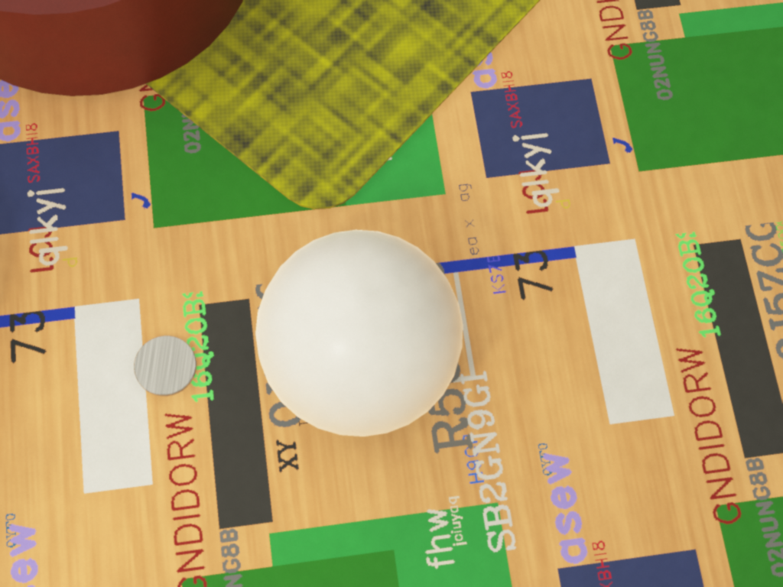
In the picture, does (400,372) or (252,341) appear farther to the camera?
(252,341)

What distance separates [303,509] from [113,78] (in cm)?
15.1

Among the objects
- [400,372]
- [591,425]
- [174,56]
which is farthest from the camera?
[174,56]

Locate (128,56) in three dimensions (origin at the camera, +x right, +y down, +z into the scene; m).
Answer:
(-0.083, -0.075, 0.381)

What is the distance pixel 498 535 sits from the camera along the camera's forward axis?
0.353 meters

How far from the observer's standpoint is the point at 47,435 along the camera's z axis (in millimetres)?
360

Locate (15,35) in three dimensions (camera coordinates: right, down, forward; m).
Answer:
(-0.113, -0.077, 0.364)

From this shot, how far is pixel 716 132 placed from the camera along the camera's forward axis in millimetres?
400

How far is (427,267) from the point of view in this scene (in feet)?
1.083

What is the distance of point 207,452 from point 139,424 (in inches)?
0.88

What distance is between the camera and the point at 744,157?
0.397 meters

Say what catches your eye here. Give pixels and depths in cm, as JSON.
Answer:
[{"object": "ball", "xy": [359, 333], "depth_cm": 31.3}]

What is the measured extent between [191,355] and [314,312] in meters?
0.066

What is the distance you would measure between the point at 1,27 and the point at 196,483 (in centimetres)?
14.7

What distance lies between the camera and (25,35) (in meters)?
0.364

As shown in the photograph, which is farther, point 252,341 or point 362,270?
point 252,341

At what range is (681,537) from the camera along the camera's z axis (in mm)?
354

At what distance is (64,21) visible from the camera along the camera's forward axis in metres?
0.356
